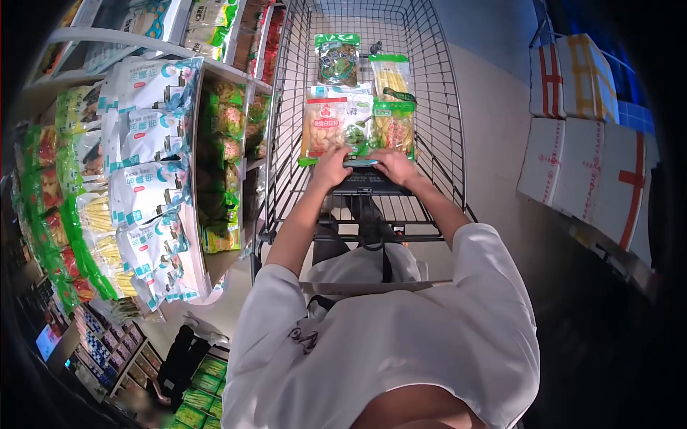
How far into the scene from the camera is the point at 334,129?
63.1 cm

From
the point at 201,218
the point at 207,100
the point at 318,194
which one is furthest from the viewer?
the point at 201,218

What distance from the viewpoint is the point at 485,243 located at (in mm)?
295

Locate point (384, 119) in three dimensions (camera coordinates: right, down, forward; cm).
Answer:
(16.9, -31.9, 63.5)

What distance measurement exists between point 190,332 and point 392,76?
3013mm

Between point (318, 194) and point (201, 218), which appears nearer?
point (318, 194)

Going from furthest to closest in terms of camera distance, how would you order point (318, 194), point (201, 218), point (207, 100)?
1. point (201, 218)
2. point (207, 100)
3. point (318, 194)

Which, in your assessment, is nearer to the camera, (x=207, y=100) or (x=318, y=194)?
(x=318, y=194)

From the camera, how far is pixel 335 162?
49.8 cm

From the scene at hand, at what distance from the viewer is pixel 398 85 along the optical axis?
0.634m

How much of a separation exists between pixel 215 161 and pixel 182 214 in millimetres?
276

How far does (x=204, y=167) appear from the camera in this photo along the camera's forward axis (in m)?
0.741

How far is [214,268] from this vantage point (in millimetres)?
893

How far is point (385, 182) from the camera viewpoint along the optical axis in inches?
23.82

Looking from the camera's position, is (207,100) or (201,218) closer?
(207,100)

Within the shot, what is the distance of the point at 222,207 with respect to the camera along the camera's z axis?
87.3 centimetres

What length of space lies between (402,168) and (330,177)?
16.9 centimetres

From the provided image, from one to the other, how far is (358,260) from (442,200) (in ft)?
0.875

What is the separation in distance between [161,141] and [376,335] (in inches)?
24.33

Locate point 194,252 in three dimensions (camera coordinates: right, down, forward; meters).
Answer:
(-0.461, 0.113, 0.630)

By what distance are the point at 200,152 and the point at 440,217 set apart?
81.6 cm

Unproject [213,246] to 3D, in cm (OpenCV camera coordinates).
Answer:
(-54.1, 12.6, 90.0)

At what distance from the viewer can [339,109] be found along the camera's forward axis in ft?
2.001
